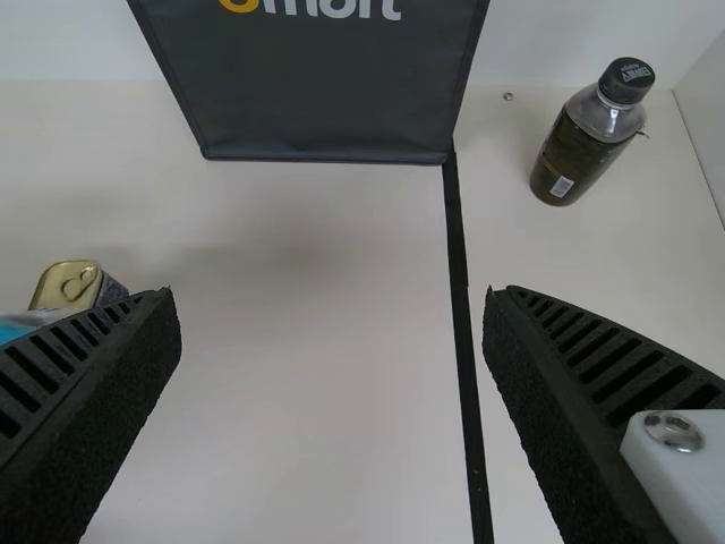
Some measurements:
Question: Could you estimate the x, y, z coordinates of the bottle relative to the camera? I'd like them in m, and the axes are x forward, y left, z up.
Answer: [0.400, -0.217, 0.139]

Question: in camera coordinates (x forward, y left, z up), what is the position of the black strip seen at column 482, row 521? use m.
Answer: [0.376, -0.101, -0.213]

